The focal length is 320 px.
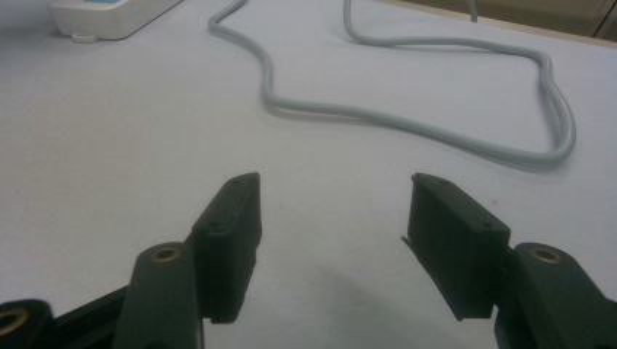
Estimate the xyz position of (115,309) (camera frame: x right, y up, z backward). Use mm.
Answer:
(-39, -27, -63)

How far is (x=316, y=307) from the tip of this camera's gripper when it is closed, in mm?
52

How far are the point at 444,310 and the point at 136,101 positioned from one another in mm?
235

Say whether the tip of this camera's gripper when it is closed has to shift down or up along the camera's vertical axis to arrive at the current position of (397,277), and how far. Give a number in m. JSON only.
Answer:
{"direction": "down", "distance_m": 0.039}

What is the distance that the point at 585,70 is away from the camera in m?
0.277

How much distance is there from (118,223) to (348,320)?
0.120 metres

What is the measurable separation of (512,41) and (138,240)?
372 mm

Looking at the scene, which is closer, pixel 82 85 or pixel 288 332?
pixel 288 332

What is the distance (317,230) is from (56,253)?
12.2 centimetres

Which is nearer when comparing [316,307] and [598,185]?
[316,307]

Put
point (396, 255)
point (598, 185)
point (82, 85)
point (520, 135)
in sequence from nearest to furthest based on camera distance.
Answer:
point (396, 255) < point (598, 185) < point (520, 135) < point (82, 85)

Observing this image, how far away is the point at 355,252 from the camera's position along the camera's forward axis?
14.8 cm

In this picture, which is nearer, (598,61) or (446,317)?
(446,317)

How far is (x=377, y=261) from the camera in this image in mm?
145

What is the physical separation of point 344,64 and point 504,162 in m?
0.149

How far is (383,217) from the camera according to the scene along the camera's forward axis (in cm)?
16.2

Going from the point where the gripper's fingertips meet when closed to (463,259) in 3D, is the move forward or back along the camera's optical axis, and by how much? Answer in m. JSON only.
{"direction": "back", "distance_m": 0.039}

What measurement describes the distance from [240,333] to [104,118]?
0.178 m

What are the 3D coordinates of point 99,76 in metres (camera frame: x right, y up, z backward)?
(-0.169, 0.079, -0.254)

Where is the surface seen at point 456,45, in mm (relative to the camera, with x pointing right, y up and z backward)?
(144, 125, -307)

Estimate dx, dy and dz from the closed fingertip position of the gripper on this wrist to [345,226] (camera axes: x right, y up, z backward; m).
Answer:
(0.010, -0.019, -0.046)

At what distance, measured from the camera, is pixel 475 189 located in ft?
0.579

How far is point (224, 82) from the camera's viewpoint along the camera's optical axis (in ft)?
0.822

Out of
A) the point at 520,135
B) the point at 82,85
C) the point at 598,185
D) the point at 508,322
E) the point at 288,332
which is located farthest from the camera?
the point at 82,85

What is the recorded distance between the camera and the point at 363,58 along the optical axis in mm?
282

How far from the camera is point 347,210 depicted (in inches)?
6.50

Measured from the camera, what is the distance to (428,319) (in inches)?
5.01
